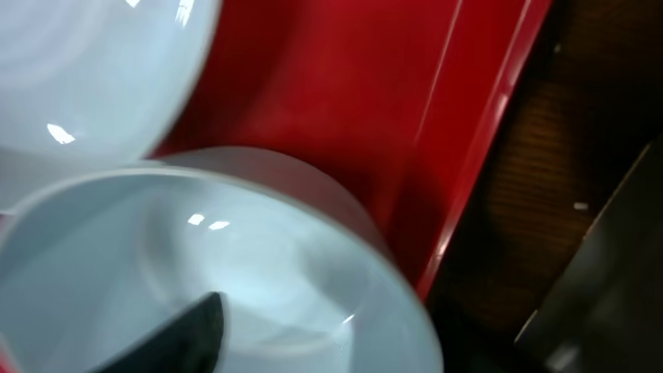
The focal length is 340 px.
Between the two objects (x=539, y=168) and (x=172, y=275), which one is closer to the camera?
(x=539, y=168)

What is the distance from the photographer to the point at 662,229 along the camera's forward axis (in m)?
0.10

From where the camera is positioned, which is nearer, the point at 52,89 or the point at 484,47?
the point at 484,47

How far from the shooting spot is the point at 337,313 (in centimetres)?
13.5

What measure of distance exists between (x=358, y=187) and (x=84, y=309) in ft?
0.32

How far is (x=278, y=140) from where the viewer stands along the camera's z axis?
0.360 feet

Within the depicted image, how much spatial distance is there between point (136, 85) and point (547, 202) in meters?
0.14

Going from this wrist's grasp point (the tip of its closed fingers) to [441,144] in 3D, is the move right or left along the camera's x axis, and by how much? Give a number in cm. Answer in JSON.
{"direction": "right", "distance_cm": 3.3}

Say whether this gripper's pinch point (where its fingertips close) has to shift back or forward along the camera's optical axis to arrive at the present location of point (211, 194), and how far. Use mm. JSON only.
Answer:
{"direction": "forward", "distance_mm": 19}

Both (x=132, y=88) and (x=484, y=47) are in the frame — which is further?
(x=132, y=88)

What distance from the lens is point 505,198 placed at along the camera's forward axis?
111mm

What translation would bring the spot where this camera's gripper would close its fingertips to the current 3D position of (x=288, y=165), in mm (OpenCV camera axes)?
(-12, -41, 11)

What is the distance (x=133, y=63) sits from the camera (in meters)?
0.10

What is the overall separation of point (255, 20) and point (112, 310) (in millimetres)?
107

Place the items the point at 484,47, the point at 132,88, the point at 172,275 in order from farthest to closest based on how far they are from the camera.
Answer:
1. the point at 172,275
2. the point at 132,88
3. the point at 484,47

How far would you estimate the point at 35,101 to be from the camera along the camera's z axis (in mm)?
112

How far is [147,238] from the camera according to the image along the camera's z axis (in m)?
0.12

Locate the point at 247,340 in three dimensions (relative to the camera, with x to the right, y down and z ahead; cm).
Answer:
(-3.4, 6.5, 14.1)

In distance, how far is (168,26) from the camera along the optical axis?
0.313 feet

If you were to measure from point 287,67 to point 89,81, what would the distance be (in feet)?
0.21

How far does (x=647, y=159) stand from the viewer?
0.10m

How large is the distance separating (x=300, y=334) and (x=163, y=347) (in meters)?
0.09

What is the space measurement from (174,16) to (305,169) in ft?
0.19

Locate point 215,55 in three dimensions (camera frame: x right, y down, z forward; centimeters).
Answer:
(-3.4, -3.9, 10.0)

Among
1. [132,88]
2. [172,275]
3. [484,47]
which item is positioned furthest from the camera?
[172,275]

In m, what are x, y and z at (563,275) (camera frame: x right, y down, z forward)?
(0.084, 0.032, 0.120)

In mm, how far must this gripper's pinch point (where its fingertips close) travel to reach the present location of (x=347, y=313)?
42
